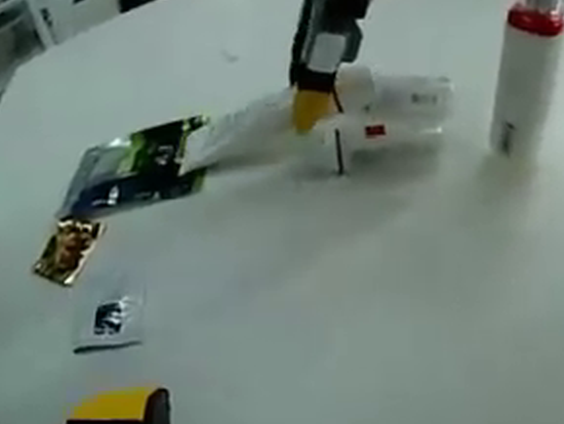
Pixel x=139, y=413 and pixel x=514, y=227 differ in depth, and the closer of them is pixel x=139, y=413.
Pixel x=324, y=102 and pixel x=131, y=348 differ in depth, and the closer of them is pixel x=131, y=348.
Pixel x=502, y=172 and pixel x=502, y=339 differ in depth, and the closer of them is pixel x=502, y=339.
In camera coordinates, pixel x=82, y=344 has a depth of 262 mm.
